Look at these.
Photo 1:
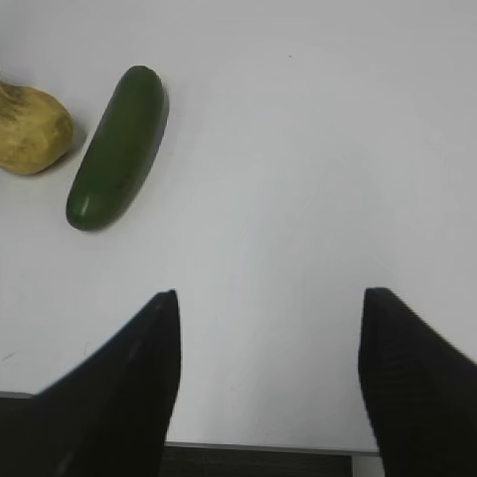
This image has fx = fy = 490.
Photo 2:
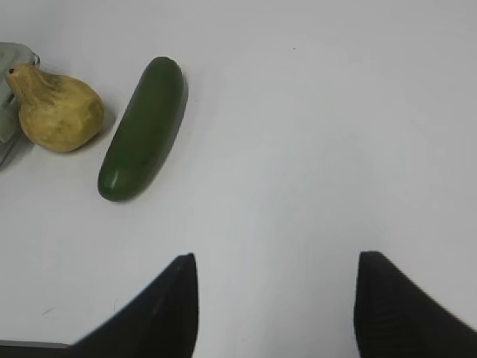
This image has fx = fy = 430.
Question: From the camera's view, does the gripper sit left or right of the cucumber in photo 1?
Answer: right

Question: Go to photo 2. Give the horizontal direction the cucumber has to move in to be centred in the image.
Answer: right

